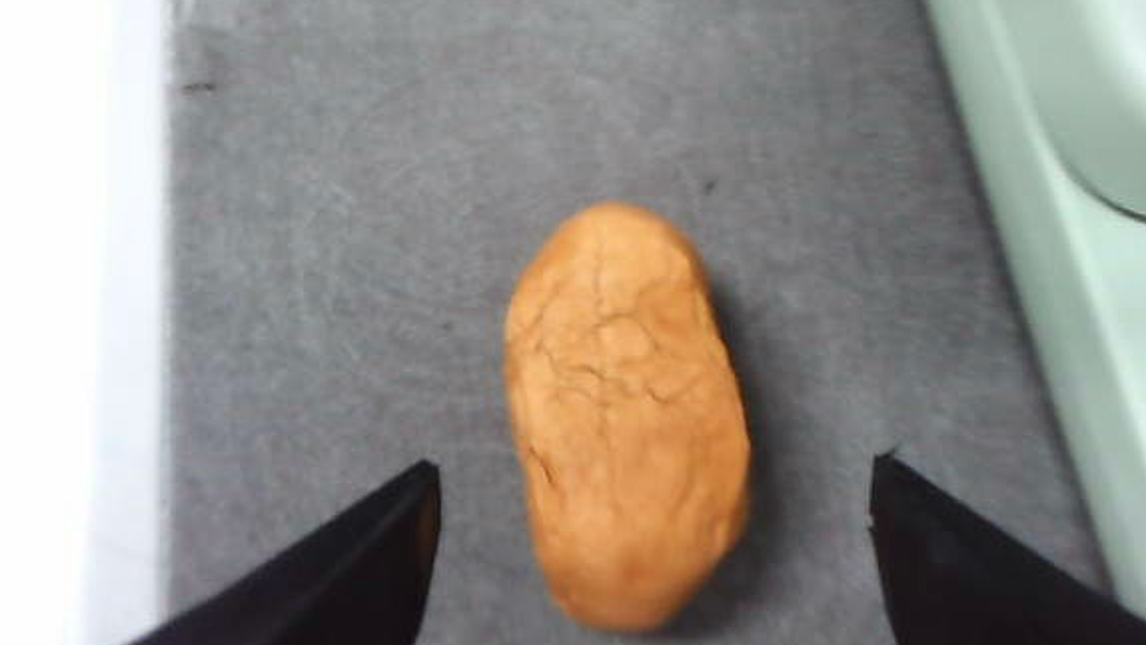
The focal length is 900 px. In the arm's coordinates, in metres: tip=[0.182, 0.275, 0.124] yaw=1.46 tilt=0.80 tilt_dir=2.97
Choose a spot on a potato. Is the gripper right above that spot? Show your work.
Potato: at (627, 420)
Going straight down, the gripper lands at: (638, 546)
Offset right in the picture ≈ -0.003 m
Offset up in the picture ≈ 0.024 m
Picture right, in the arm's axes = (cos(yaw), sin(yaw)) = (cos(1.46), sin(1.46)) = (0.111, 0.994)
Picture up, in the arm's axes = (-sin(yaw), cos(yaw)) = (-0.994, 0.111)
Move = offset right * picture right + offset up * picture up = -0.003 * (0.111, 0.994) + 0.024 * (-0.994, 0.111) = (-0.024, 0.000) m
Goal = tip + move = (0.182, 0.275) + (-0.024, 0.000) = (0.158, 0.275) m
Length of the move = sqrt((-0.024)^2 + 0.000^2) = 0.024 m
Lined up (within 0.02 m)? 0.024 >= 0.02, so no
